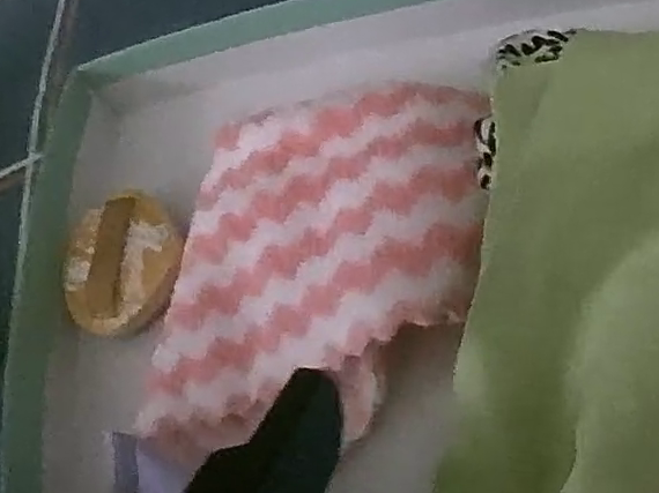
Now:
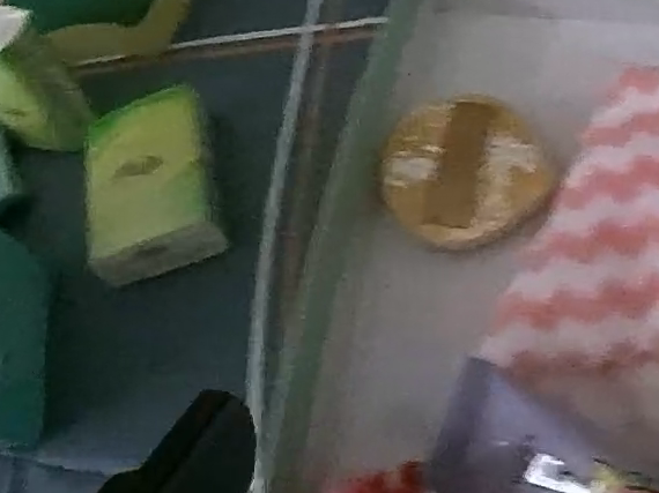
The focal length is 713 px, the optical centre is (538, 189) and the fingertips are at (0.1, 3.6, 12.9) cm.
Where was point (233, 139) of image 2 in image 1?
out of view
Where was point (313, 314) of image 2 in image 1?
[22, 417]
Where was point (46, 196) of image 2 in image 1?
out of view
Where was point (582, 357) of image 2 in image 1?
[207, 415]
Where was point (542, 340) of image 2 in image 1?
[175, 405]
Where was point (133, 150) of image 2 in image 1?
out of view
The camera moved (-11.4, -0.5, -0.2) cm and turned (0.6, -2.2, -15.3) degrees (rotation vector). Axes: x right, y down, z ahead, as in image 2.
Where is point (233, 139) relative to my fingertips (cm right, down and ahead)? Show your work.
Match in image 1: out of view, so can't triangulate
Depth ≈ 24.8 cm
Right of the camera ≈ -11.4 cm
Down from the camera ≈ -1.9 cm
Offset = (right, down, depth) - fingertips = (-11.4, -1.9, 24.8) - (0.1, 3.6, 12.9) = (-11.5, -5.5, 11.9) cm
Would the fingertips close on that exact spot? no
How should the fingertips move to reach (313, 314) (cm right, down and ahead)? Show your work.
Match in image 1: (22, 417)
Lens distortion: too large to triangulate
Depth ≈ 18.9 cm
Right of the camera ≈ -6.2 cm
Down from the camera ≈ 3.5 cm
Offset = (right, down, depth) - fingertips = (-6.2, 3.5, 18.9) - (0.1, 3.6, 12.9) = (-6.3, -0.1, 6.0) cm
Would the fingertips close on that exact spot? no
